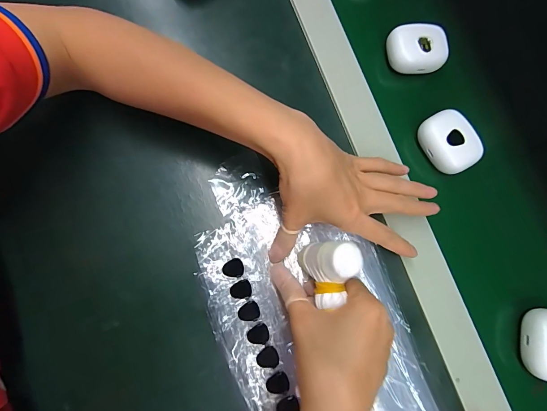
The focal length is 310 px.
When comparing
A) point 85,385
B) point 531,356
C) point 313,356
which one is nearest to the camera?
point 313,356

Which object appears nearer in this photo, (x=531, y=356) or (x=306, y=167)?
(x=306, y=167)

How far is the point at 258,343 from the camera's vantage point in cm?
25.1

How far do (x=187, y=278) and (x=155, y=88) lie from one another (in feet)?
0.489

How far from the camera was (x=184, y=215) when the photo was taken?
0.268 meters

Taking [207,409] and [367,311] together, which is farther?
[207,409]

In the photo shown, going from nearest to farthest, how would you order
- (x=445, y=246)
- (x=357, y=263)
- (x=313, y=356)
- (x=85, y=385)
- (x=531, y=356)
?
(x=313, y=356) → (x=357, y=263) → (x=85, y=385) → (x=531, y=356) → (x=445, y=246)

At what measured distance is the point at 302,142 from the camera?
7.57 inches

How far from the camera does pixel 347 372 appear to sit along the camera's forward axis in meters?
0.175

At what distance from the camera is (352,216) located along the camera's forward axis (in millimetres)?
228

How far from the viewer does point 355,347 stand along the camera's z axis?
0.601 ft

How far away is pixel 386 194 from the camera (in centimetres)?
24.8

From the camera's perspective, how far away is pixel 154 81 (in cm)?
20.7

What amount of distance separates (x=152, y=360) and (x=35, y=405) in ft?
0.277

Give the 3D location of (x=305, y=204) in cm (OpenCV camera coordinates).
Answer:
(2.3, 0.0, 21.6)

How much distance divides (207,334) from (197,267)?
55mm

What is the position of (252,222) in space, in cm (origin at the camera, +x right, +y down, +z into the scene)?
(-1.8, 1.5, 27.1)

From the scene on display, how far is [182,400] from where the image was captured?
24.3 cm

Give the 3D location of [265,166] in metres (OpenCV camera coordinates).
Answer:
(-0.007, -0.035, 0.279)

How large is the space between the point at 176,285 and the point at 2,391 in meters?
0.122

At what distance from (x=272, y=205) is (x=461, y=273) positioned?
0.930 m

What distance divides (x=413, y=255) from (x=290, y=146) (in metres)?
0.150

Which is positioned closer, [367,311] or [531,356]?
[367,311]
